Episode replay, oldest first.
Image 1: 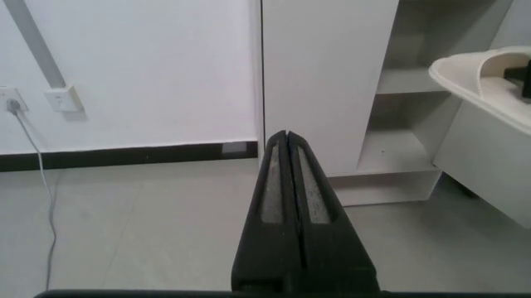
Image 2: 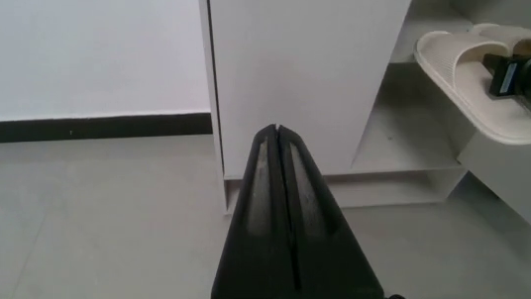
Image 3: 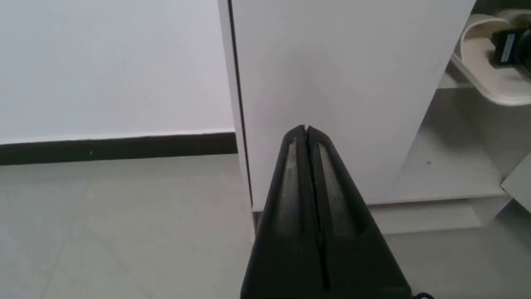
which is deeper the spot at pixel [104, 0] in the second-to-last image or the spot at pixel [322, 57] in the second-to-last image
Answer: the spot at pixel [104, 0] in the second-to-last image
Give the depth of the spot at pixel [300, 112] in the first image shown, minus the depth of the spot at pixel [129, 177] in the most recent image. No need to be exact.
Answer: -14 cm
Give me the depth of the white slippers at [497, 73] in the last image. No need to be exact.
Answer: 34 cm
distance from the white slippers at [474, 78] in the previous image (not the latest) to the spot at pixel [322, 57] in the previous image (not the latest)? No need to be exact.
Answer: 17 cm
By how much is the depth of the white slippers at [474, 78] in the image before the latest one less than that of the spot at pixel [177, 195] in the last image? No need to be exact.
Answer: 26 cm
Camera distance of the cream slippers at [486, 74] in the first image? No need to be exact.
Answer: 29 cm
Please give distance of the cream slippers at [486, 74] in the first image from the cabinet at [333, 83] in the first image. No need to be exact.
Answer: 22 cm
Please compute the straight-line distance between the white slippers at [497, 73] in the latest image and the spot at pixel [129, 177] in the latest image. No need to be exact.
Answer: 63 cm
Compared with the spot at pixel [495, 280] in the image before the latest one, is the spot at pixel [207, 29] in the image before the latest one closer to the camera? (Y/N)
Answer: Y
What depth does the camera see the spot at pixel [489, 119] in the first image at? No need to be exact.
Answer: 49 cm
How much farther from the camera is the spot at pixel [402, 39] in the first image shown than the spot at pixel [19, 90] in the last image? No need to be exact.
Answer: 10 cm
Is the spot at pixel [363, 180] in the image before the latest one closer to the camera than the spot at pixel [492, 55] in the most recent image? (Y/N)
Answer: N
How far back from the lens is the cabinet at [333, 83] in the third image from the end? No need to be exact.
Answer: 47 cm
